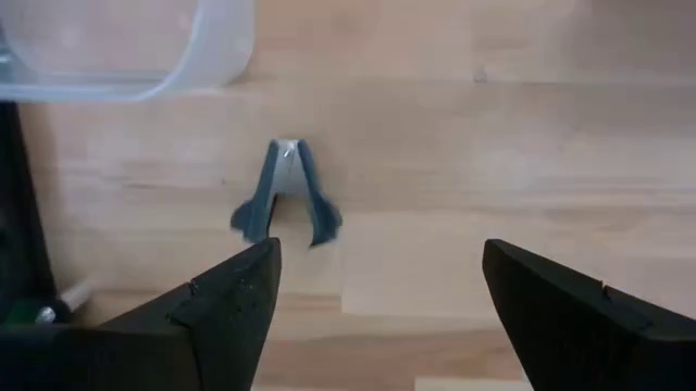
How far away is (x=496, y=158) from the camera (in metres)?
0.186

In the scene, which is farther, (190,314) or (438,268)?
(438,268)

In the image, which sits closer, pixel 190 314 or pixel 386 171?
pixel 190 314

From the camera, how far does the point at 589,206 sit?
0.630 ft

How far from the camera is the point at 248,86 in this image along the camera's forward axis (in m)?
0.180

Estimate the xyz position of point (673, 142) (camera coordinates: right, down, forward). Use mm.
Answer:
(169, -29, 182)

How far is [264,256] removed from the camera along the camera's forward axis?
90mm

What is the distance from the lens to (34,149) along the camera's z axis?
0.624 ft

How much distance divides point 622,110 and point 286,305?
0.696ft

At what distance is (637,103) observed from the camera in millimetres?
178

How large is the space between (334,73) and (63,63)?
0.138m

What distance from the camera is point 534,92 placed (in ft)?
0.582

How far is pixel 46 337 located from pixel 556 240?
0.219 metres

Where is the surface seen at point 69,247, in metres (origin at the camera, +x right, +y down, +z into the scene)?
(-0.166, 0.029, 0.205)

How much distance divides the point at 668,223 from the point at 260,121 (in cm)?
23.0

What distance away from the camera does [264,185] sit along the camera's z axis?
0.174 meters

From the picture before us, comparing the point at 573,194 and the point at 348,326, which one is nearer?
the point at 573,194

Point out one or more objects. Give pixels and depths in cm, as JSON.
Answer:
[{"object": "grey staple remover", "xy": [287, 172], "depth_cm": 17.4}]
